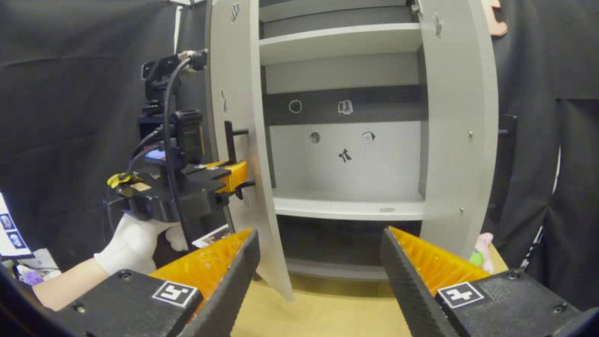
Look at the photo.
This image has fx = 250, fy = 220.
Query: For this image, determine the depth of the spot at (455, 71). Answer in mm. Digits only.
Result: 225
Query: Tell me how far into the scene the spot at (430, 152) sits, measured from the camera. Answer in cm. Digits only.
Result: 42.9
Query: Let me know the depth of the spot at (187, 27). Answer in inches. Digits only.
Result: 38.2
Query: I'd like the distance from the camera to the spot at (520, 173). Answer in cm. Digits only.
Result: 78.9
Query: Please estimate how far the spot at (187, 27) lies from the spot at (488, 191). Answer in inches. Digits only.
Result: 54.5
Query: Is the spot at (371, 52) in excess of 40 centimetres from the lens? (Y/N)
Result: Y.
